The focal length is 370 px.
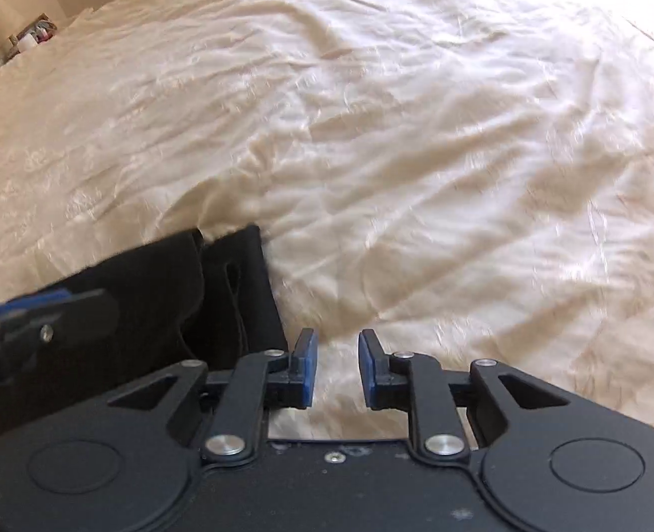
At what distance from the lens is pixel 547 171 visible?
230 mm

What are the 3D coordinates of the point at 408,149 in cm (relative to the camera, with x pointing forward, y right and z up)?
(26.8, 6.1, 8.8)

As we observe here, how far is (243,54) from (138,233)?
0.267 meters

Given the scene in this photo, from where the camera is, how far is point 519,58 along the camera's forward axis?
0.988ft

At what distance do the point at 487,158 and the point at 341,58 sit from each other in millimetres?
205

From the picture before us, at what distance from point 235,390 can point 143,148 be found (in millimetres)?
362

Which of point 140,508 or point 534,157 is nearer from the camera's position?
point 140,508

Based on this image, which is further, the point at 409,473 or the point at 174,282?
the point at 174,282

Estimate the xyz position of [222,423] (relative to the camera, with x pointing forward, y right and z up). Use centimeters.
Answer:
(6.3, -1.9, -2.9)

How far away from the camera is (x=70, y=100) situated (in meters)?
0.532

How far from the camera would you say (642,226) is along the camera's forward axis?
0.191m

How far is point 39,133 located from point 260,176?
1.818 ft

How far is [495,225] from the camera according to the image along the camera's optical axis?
0.221 meters

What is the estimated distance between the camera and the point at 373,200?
0.254m

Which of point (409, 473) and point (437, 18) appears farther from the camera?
point (437, 18)

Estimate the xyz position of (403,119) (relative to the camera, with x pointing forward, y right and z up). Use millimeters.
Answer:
(284, 62, 119)

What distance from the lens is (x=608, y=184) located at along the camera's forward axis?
0.213 m

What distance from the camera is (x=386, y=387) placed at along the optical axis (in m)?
0.093

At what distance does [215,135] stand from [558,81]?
33.9cm

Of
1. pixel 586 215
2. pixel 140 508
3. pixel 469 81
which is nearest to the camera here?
pixel 140 508

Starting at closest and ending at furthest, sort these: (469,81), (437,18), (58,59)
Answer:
(469,81), (437,18), (58,59)

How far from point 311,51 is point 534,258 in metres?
0.327

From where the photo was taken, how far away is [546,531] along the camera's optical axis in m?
0.034
